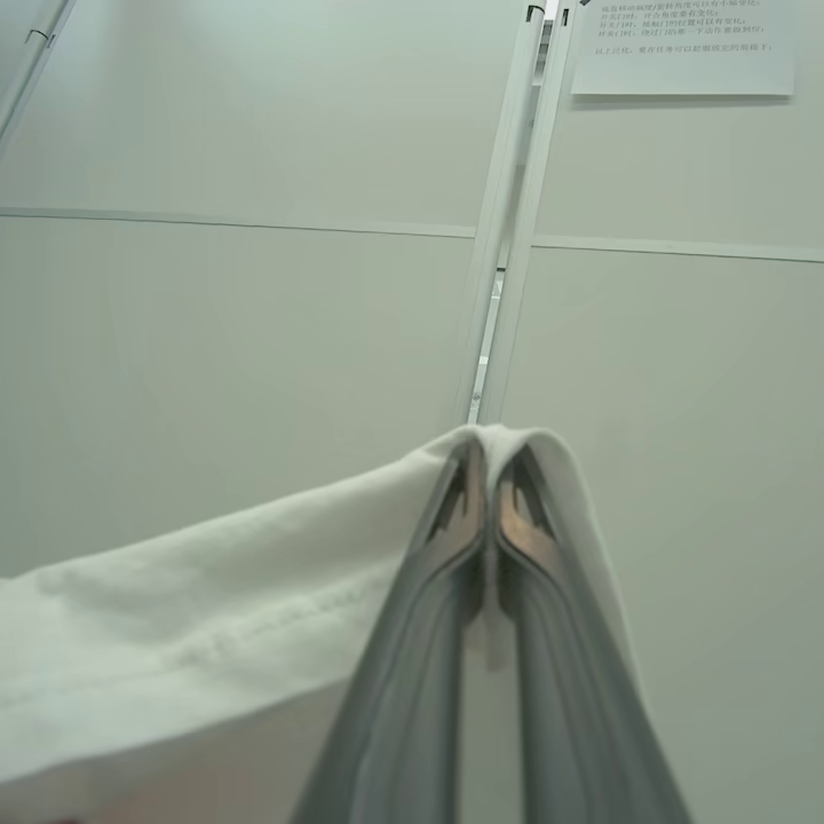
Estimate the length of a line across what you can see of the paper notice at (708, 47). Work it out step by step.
Actual size ~ 30.3 cm
Edge pixels: (581, 47), (792, 47)
Size in the image = 792 - 581 = 211 px
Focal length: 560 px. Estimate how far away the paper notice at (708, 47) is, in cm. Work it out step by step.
Depth = focal length * actual size / size in the image = 560 * 30.3 / 211 = 80.4 cm
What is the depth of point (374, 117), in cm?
85.6
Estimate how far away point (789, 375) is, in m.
0.670
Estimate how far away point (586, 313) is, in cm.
73.2
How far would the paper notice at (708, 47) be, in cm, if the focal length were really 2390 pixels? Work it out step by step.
Depth = focal length * actual size / size in the image = 2390 * 30.3 / 211 = 343.2 cm
